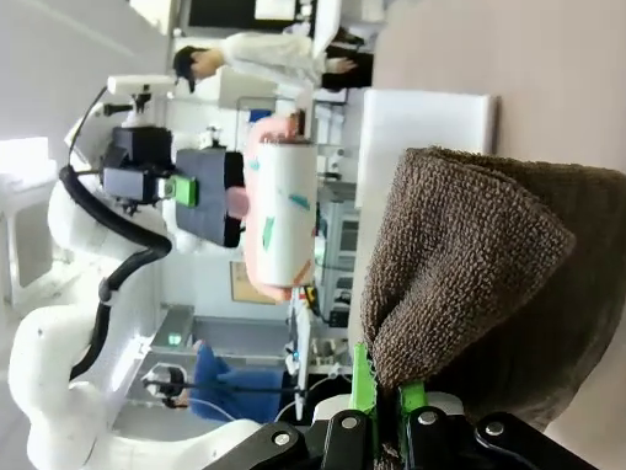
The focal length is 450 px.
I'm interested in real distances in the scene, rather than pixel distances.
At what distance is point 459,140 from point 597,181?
21.4cm

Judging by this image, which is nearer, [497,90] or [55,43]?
[497,90]

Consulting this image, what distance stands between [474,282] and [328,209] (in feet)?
6.71

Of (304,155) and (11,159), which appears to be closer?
(304,155)

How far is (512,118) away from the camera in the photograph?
1.000 feet

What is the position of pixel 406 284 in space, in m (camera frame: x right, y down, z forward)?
(0.026, 0.014, 0.122)

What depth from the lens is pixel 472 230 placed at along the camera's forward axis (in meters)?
0.11

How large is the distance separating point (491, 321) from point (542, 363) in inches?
2.11

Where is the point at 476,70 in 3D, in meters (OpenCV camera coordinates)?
(0.146, -0.145, 0.363)

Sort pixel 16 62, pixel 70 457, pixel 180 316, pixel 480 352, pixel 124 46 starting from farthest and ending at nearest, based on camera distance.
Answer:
1. pixel 180 316
2. pixel 124 46
3. pixel 16 62
4. pixel 70 457
5. pixel 480 352

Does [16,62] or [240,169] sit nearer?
[240,169]

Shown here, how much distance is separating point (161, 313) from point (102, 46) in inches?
130.16

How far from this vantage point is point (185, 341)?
16.576ft

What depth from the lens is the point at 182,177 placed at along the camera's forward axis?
0.38 meters

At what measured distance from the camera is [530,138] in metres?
0.28

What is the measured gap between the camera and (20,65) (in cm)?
216.0

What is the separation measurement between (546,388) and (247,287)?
2921 mm

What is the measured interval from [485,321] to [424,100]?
0.896 feet

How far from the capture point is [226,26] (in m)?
5.21

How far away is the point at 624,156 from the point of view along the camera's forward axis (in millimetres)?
188

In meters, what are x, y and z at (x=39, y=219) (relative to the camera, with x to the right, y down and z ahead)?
(-1.775, -0.104, 2.556)

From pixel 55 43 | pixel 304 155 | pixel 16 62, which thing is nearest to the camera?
pixel 304 155

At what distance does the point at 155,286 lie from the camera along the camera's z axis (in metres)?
5.24
